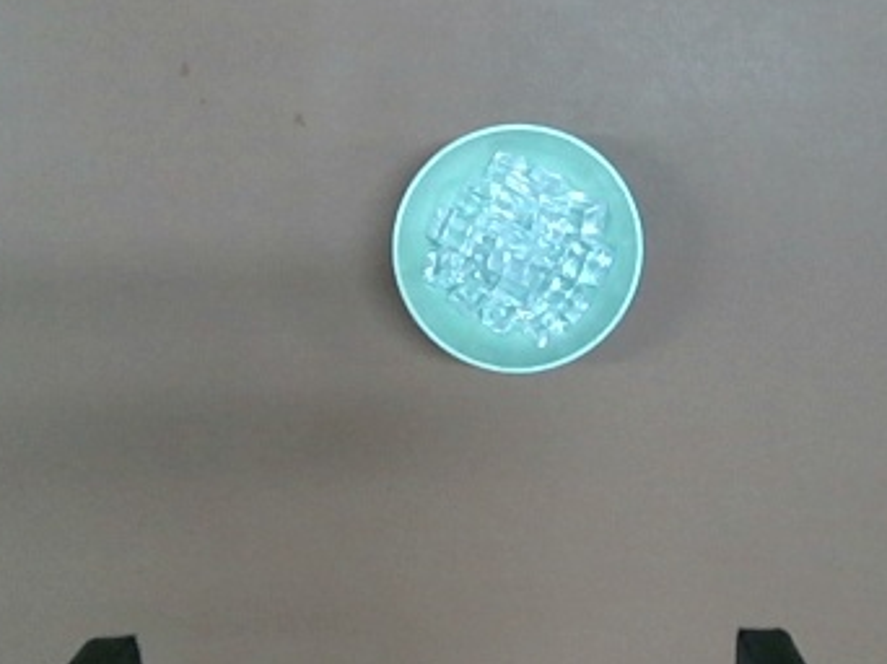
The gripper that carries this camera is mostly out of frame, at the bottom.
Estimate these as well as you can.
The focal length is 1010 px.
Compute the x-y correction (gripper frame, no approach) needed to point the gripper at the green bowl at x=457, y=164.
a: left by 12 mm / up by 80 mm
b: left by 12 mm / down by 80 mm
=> a
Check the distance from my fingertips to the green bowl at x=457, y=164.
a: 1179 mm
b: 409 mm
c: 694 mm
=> b
